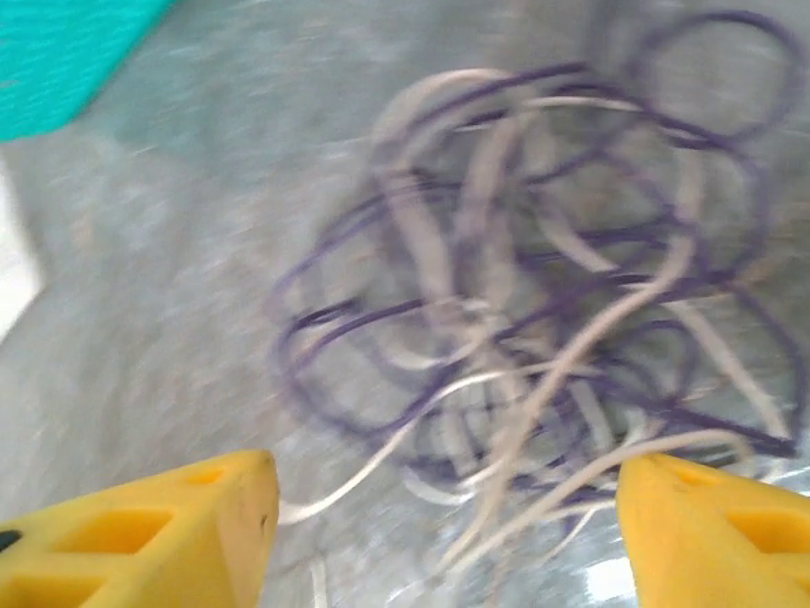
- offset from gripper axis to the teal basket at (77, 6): Left by 126 millimeters / up by 75 millimeters.
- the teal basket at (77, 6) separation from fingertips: 199 millimeters.
